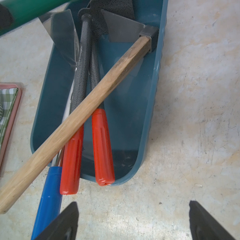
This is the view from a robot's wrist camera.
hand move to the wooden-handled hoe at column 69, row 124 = 9.2cm to the left; 0.7cm up; 10.5cm forward
